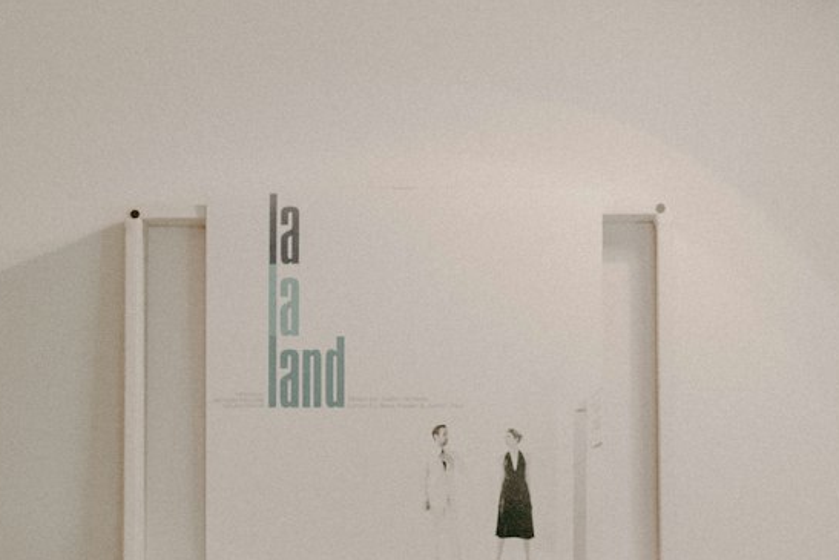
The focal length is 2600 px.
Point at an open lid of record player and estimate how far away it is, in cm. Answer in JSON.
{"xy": [387, 425], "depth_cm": 213.5}
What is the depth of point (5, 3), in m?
2.147
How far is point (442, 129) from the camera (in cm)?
218.1
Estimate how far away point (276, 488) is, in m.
2.125
